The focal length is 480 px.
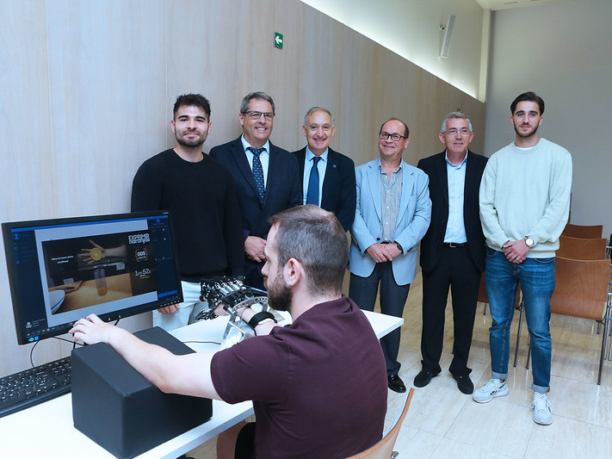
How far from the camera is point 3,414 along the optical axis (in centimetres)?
129

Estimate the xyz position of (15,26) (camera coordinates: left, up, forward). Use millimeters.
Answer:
(1233, 864, 2052)

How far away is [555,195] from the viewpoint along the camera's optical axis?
2799mm

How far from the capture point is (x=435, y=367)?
334 cm

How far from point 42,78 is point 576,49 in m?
8.25

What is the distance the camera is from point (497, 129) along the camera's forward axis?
8633 mm

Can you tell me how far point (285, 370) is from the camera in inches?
42.1

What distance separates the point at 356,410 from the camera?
3.71 ft

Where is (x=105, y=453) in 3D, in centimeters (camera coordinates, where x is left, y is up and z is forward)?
(48, -53, 115)

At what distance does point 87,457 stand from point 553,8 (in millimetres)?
9222

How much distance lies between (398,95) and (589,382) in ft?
11.2

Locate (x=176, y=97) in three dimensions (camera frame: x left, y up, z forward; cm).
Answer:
(74, 76, 277)

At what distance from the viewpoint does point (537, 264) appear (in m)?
2.82

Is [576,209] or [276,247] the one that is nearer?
[276,247]

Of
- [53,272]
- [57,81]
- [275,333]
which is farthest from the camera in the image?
[57,81]

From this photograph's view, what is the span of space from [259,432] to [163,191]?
1.50 m

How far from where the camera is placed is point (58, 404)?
1.37 m

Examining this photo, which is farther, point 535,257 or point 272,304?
point 535,257

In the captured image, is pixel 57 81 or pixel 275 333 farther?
pixel 57 81

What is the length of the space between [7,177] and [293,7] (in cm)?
239

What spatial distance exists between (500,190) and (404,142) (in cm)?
66

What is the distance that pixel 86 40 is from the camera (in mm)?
2306

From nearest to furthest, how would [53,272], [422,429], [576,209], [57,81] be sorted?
[53,272] < [57,81] < [422,429] < [576,209]
